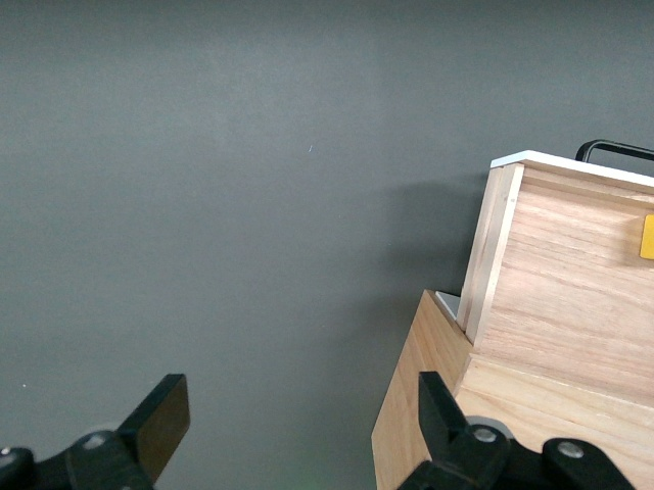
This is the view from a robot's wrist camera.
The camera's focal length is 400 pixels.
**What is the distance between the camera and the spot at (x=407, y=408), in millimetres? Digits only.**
495

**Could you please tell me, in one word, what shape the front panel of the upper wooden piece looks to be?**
Rectangular

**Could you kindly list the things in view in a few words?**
Wooden box-like structure, black handle, yellow piece, black gripper fingers, grey surface

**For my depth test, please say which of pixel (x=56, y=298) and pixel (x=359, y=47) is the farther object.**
pixel (x=56, y=298)

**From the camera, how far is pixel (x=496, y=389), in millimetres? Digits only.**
370

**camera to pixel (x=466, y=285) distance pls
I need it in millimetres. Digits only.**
449

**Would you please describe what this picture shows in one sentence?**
A light wooden box-like structure with a black handle on top and a small yellow piece on its front sits against a plain grey background, with black gripper fingers at the bottom of the view.

